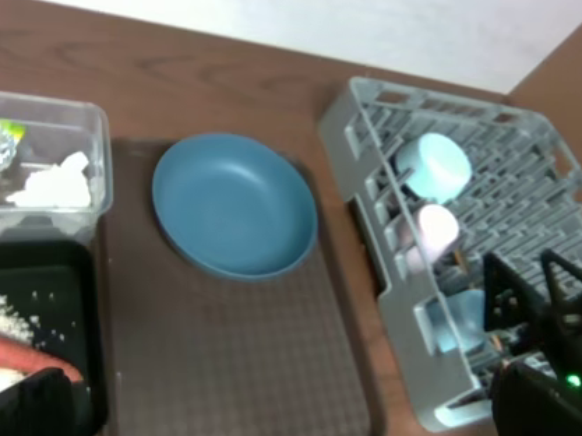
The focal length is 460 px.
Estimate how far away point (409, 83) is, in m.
0.933
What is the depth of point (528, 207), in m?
0.832
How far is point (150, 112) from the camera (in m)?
0.613
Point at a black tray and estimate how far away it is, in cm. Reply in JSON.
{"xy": [23, 269], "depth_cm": 44.2}
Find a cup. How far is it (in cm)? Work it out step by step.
Pixel: (433, 157)
Edge pixels: (418, 138), (452, 198)
Size in pixels = √((452 − 418)² + (198 − 138)²) = 69 px
True size ≈ 10.1 cm
Distance = focal length × true size / size in pixels = 460 × 10.1 / 69 = 67.3 cm
